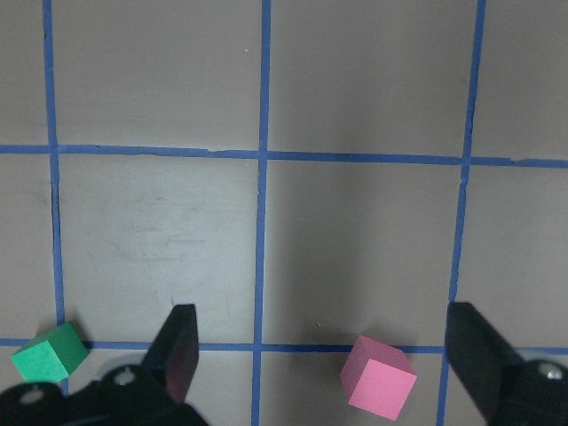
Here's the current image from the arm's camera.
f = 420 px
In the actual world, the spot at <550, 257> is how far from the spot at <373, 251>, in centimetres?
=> 22.1 cm
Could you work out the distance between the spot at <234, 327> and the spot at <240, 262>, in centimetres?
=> 8.2 cm
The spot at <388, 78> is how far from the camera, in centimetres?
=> 47.0 cm
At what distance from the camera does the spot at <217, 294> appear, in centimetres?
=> 50.1 cm
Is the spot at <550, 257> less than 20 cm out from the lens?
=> no
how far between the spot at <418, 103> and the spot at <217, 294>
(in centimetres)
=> 32.5 cm
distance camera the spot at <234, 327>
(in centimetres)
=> 50.7 cm
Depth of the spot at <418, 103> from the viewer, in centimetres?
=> 47.5 cm
